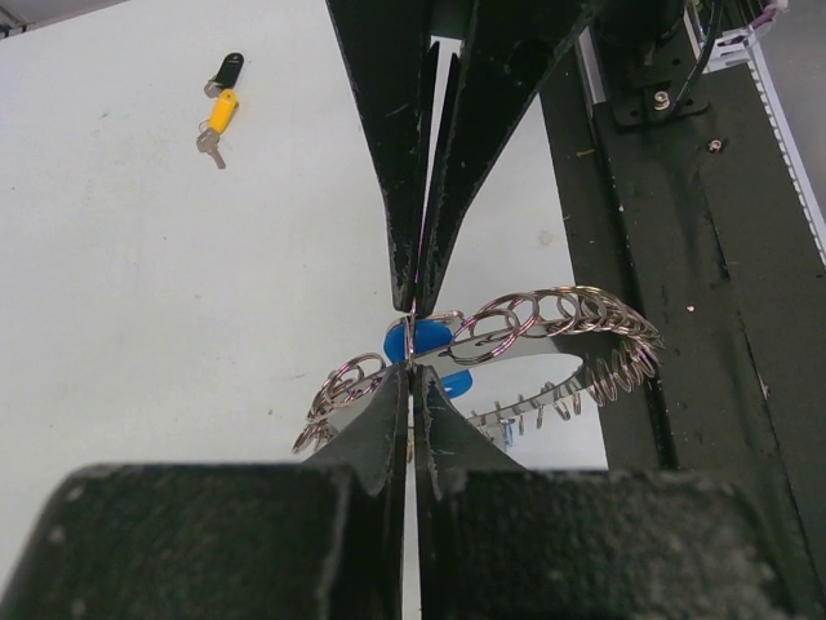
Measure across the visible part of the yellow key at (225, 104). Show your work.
True span ≈ 4.4 cm
Endpoints: (214, 128), (233, 90)
Span in pixels = √((233 - 214)² + (128 - 90)²) = 42 px
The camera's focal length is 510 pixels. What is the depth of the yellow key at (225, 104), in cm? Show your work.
Distance from the camera = focal length · true span / span in pixels = 510 · 4.4 / 42 = 53.4 cm
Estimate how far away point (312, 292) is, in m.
0.430
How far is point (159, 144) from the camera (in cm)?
52.9
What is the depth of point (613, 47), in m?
0.415
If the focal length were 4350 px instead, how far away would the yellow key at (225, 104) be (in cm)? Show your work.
Distance from the camera = focal length · true span / span in pixels = 4350 · 4.4 / 42 = 455.7 cm
